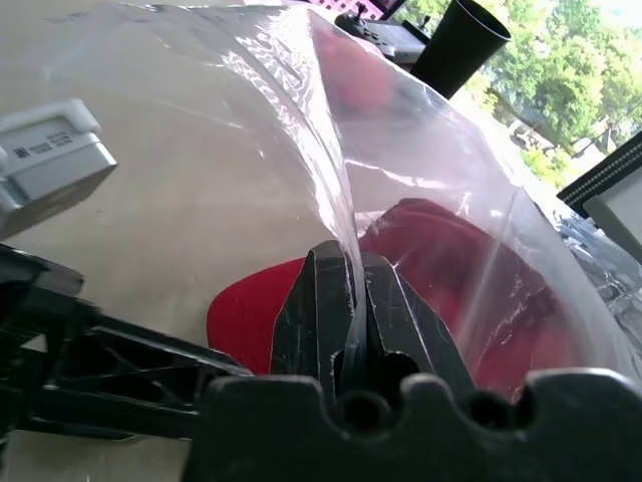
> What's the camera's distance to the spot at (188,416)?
11.5 centimetres
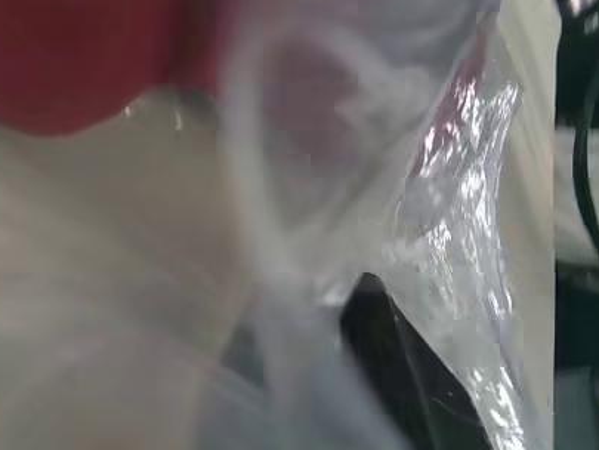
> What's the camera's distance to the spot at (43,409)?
14.0 centimetres
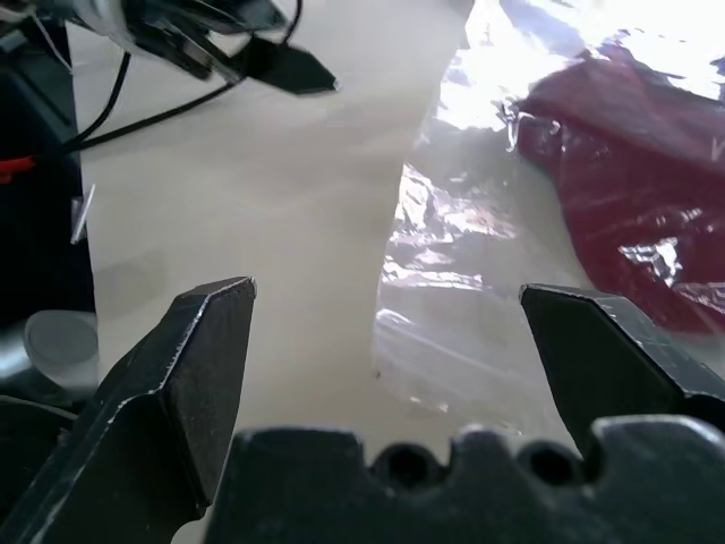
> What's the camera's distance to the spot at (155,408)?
5.7 centimetres
